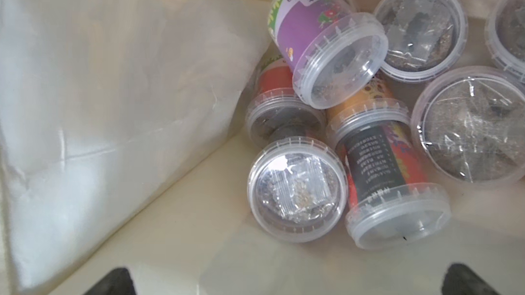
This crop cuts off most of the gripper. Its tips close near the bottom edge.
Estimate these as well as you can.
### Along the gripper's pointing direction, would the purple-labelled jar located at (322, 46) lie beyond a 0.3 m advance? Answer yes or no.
No.

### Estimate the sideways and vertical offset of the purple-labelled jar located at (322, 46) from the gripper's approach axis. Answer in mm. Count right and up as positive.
(20, 27)

